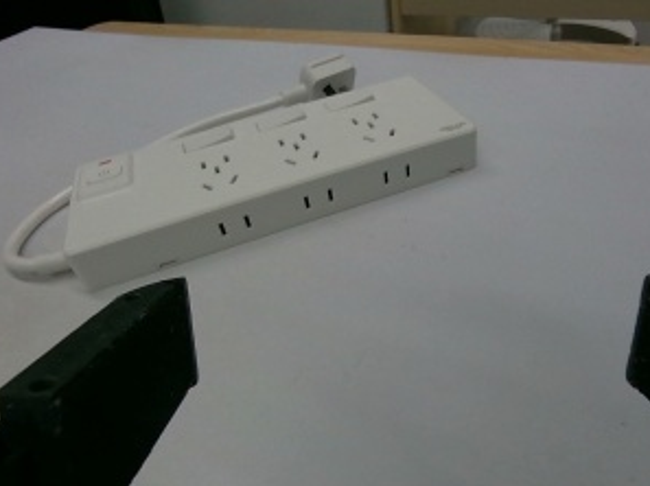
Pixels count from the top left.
Input: Before I go further, how long is the power strip? Roughly is fine. Answer in a sentence.
Output: Measured along its longest side, the power strip is about 210 mm.
Input: Give me the depth of the power strip. Roughly is fine. Answer in a sentence.
Output: The camera depth at the power strip is 234 mm.
